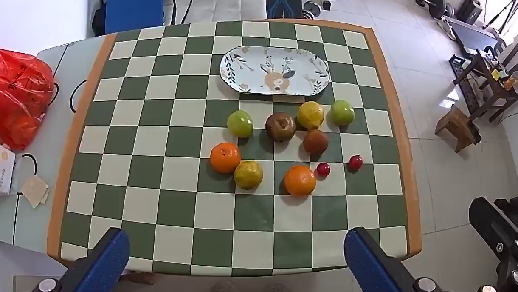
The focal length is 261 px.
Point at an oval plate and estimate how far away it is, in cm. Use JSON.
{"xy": [235, 64], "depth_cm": 65.1}
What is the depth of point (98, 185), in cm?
53.7
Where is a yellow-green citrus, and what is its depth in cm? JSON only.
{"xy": [247, 174], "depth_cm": 49.4}
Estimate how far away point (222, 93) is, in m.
0.626
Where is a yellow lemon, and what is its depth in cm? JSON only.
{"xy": [310, 114], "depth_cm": 54.0}
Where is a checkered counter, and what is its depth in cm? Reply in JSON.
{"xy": [158, 204], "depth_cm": 52.3}
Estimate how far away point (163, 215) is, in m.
0.512
